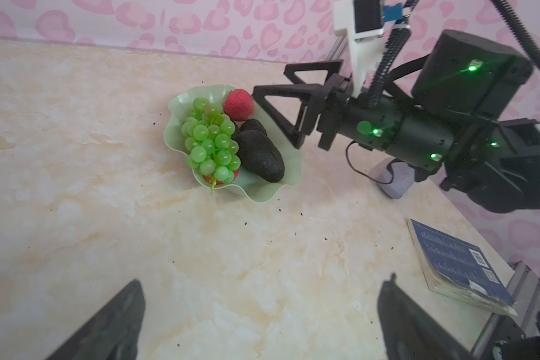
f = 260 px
The fruit bowl located at [292, 173] lies ahead of the gripper tips, along the gripper axis, by 29 centimetres.
Relative to the gripper, the green grapes located at [211, 144] is on the left.
The left/right displacement of the fruit bowl located at [292, 173] relative to the tool tip is 6 centimetres to the right.
